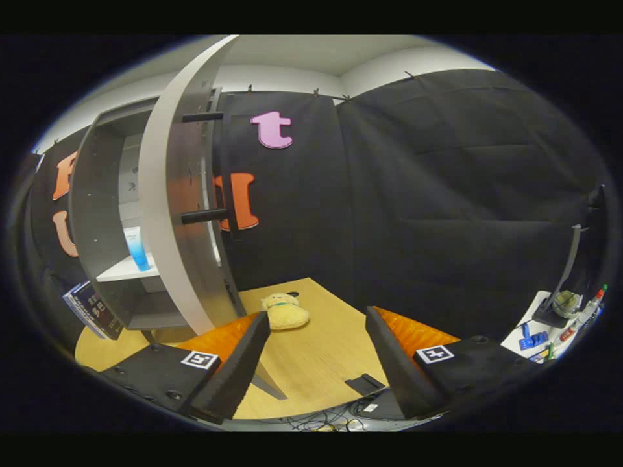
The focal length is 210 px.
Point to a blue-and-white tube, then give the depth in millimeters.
(137, 250), 392 mm
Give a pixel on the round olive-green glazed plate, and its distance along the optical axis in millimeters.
I can't see the round olive-green glazed plate here.
